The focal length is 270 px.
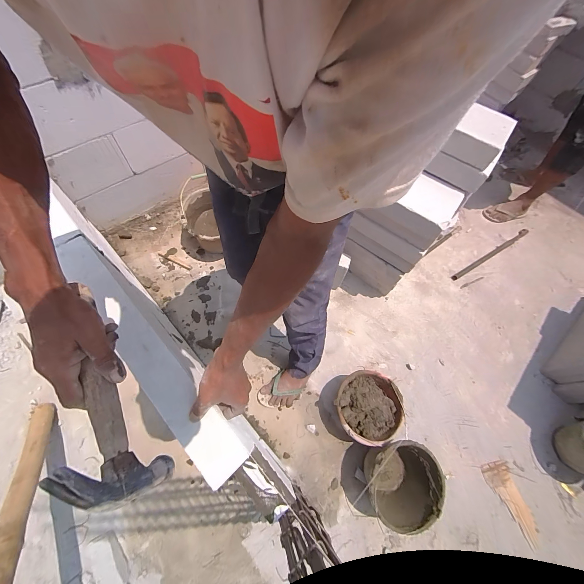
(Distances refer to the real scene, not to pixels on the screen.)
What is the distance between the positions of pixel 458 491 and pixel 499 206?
1425mm

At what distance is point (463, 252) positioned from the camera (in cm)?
140.5

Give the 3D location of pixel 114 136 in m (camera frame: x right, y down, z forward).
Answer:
(-0.678, -0.594, 1.027)

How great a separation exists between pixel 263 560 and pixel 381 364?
78.0 centimetres

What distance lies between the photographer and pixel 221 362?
16.78 inches

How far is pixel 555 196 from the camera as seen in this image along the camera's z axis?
1.602 metres

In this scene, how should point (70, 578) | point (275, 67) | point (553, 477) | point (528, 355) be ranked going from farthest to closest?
point (528, 355), point (553, 477), point (70, 578), point (275, 67)

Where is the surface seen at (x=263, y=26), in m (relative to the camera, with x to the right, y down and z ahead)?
(-0.015, -0.136, 0.138)

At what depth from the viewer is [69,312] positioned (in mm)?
309

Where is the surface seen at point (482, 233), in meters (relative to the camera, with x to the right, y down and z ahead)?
(1.037, -0.317, 1.464)

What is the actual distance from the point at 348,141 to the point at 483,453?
4.239 feet

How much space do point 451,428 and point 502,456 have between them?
191 mm

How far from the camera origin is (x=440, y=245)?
4.654ft

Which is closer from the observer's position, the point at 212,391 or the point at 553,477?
the point at 212,391

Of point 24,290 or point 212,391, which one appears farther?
point 212,391

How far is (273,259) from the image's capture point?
32.3cm

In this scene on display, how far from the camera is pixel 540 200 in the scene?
155.7 centimetres

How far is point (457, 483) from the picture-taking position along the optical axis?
973mm

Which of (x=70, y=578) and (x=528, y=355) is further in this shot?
(x=528, y=355)

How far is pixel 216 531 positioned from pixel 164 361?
2.445ft

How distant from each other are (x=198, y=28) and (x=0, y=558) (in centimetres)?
102.3

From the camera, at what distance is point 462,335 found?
1.197 metres

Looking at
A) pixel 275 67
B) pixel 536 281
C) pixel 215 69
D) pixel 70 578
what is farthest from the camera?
pixel 536 281
